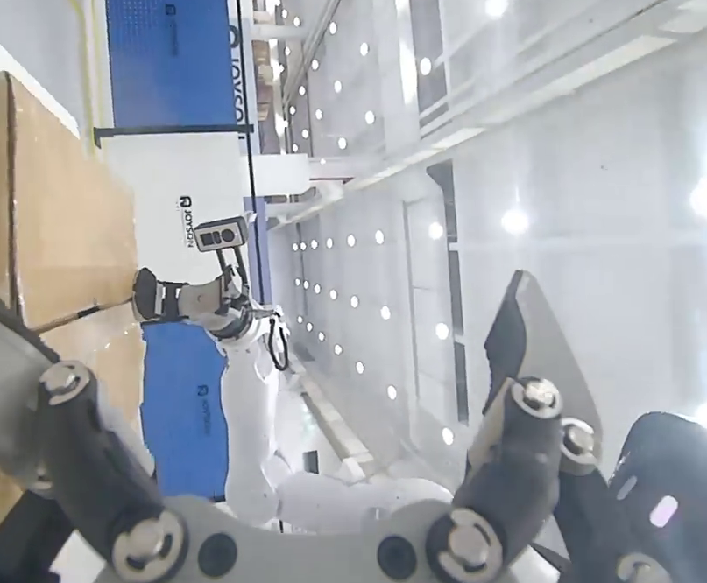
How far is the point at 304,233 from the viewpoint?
26.957 ft

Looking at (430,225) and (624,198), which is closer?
(624,198)

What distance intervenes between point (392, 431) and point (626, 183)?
548.8 centimetres

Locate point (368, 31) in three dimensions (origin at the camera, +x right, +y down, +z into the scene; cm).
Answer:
(23.5, -378.0, 583.5)

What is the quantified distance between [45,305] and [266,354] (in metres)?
0.42

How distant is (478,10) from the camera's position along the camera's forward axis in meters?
4.72

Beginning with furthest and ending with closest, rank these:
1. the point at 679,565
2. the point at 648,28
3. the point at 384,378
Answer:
the point at 384,378
the point at 648,28
the point at 679,565

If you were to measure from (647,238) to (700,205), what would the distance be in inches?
21.52

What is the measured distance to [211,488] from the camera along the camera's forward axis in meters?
3.16

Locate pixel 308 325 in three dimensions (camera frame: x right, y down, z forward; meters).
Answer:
(-0.907, 0.678, 8.538)

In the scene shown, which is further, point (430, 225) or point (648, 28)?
point (430, 225)

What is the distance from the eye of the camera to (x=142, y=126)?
2.77 meters

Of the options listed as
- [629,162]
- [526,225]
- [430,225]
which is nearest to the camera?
[629,162]

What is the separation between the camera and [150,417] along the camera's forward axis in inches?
116.96

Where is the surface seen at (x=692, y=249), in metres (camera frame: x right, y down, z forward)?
(3.153, -0.387, 4.064)

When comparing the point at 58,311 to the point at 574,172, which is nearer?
the point at 58,311

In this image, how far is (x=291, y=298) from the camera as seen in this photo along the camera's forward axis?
8.32m

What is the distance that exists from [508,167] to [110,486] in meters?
6.01

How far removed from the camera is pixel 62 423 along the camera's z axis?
67 mm

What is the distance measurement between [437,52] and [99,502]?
611.0cm

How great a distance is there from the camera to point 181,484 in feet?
10.15

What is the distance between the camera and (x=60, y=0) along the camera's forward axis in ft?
6.86

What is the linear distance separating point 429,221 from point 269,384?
610.7 centimetres
